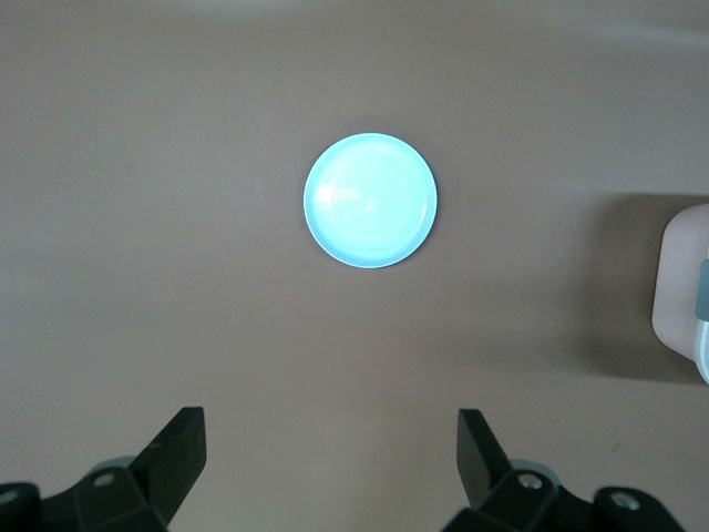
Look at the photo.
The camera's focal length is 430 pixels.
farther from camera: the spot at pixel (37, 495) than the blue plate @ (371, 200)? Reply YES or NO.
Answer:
NO
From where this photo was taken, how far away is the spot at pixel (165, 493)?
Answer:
12.2cm from the camera.
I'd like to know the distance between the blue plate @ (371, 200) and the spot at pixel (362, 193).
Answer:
They're about 1.6cm apart.
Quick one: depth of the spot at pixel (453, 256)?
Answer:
Estimated at 61.2cm.
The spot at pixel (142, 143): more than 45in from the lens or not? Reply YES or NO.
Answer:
NO
